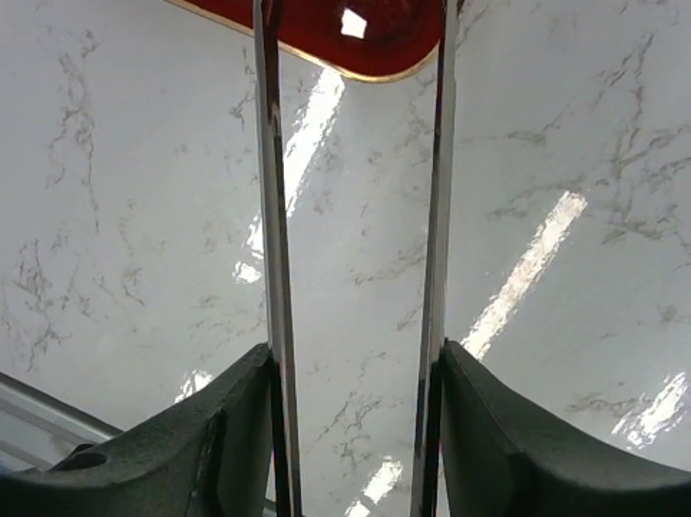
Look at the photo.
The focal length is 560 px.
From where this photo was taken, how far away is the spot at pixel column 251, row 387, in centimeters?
It's about 11 centimeters away.
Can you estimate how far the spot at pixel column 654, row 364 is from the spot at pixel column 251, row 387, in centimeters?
Around 23 centimeters.
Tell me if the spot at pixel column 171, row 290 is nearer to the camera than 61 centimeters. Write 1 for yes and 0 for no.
1
